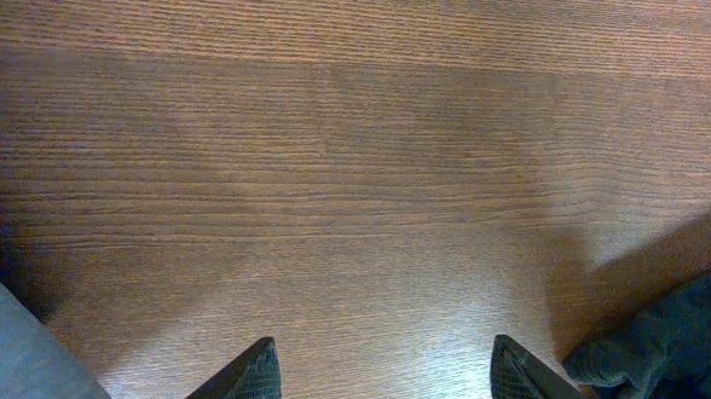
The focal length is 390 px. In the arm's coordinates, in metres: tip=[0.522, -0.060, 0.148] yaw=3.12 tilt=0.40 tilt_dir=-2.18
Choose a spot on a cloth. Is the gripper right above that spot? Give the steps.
Cloth: at (678, 373)
Spot straight below the gripper: (330, 241)
Gap right in the picture ≈ 0.256 m
Gap up in the picture ≈ -0.103 m
Picture right, in the arm's axes = (cos(yaw), sin(yaw)) = (cos(3.12), sin(3.12)) = (-1.000, 0.022)
Picture up, in the arm's axes = (-sin(yaw), cos(yaw)) = (-0.022, -1.000)
Move = gap right × picture right + gap up × picture up = 0.256 × (-1.000, 0.022) + (-0.103) × (-0.022, -1.000) = (-0.254, 0.109) m
New position = tip + move = (0.522, -0.060) + (-0.254, 0.109) = (0.268, 0.049) m
Distance to move = √((-0.254)² + 0.109²) = 0.276 m
Lined up (within 0.02 m)? 0.276 ≥ 0.02, so no
